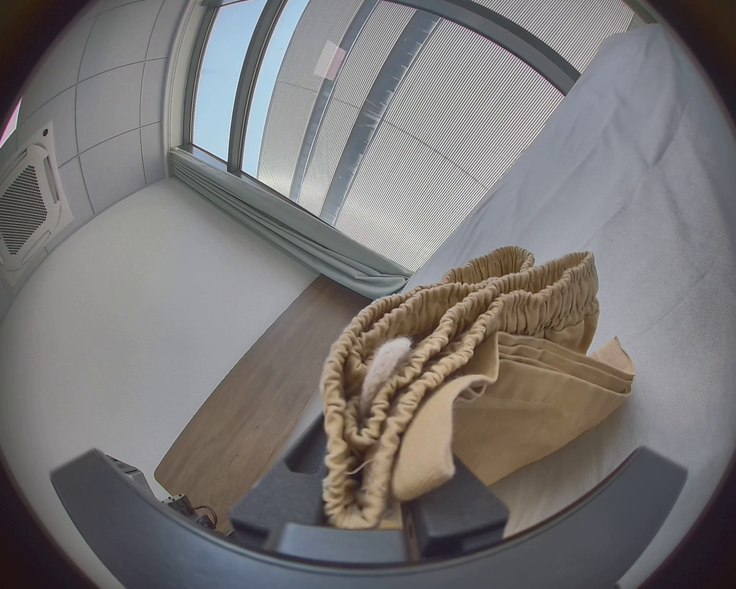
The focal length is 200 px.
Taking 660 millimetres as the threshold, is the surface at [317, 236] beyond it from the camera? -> Yes.
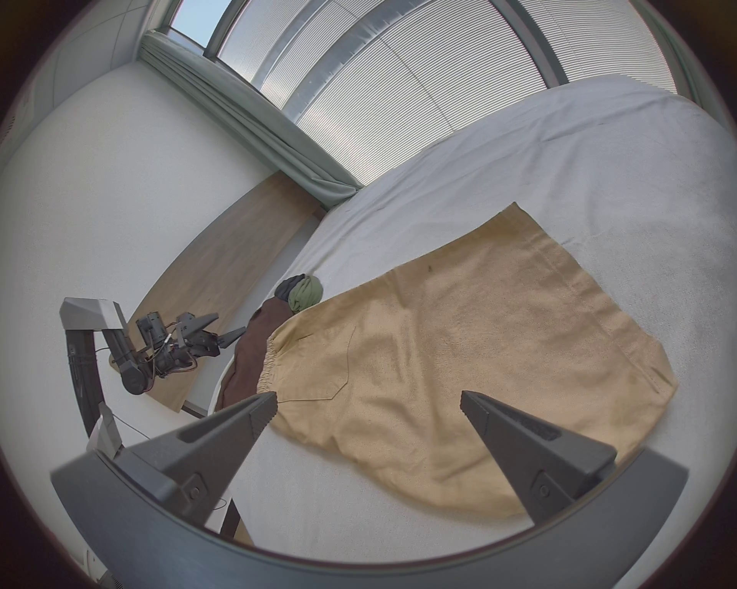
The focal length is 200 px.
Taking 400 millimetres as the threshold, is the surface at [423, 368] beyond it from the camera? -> No.
